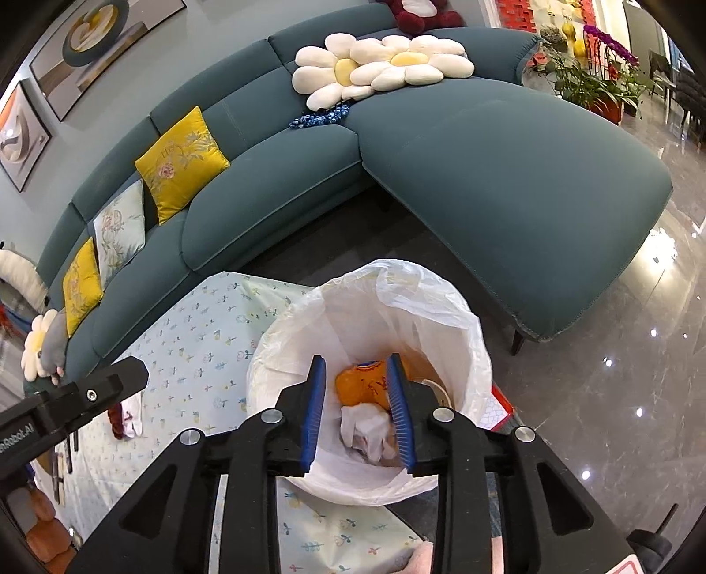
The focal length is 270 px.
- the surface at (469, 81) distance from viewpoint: 71.5 centimetres
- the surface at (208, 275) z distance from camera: 85.4 centimetres
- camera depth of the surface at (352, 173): 81.3 centimetres
